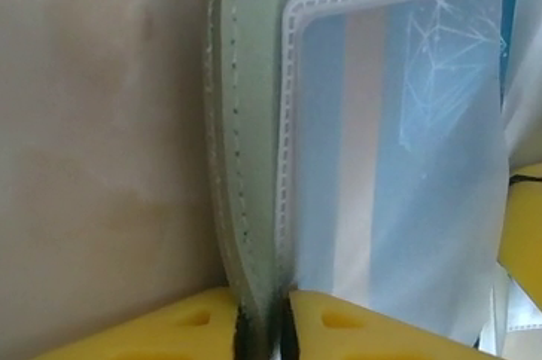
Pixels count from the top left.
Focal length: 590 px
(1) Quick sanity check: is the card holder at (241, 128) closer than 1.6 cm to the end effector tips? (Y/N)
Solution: N
